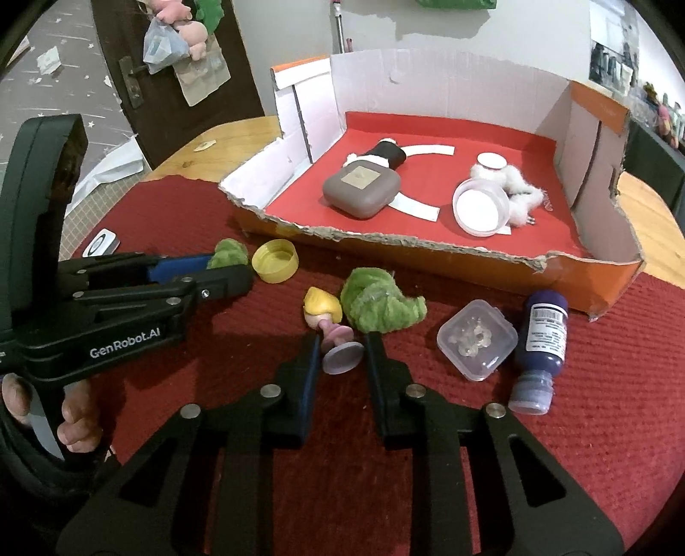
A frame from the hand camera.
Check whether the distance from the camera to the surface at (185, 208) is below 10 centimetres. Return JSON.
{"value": false}
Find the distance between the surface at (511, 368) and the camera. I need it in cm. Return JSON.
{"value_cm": 10.7}
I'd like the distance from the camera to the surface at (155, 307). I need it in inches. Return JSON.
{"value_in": 3.5}
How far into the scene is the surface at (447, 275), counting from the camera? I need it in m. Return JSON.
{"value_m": 0.136}
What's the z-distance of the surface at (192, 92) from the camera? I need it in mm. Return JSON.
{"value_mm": 885}
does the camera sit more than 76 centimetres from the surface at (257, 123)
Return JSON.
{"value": false}
